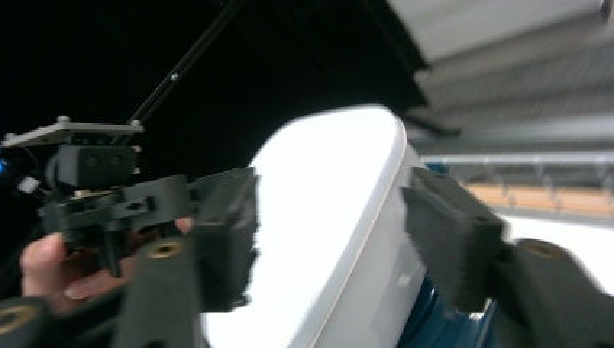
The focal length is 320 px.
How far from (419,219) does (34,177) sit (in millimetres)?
1114

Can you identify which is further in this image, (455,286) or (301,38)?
(301,38)

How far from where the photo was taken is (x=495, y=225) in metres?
0.071

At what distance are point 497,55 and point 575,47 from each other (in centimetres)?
32.4

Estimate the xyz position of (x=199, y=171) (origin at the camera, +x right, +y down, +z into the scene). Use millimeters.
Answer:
(-395, -7, 1158)

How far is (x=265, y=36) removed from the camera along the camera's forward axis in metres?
1.289

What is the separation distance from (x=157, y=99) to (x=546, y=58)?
5.356 feet

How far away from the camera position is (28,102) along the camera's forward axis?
871 mm

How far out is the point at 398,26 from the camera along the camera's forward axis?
1.767 meters

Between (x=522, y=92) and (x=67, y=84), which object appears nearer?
(x=67, y=84)

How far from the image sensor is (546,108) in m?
1.274

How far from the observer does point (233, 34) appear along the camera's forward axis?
1.207 m

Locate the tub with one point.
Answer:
(333, 232)

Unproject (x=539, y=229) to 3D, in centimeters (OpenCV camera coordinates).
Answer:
(14.4, 3.5, 19.3)

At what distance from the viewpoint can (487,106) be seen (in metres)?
1.480

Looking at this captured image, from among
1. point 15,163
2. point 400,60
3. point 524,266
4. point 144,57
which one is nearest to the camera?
point 524,266

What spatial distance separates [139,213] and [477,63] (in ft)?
6.260

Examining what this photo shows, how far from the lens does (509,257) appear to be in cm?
7.0
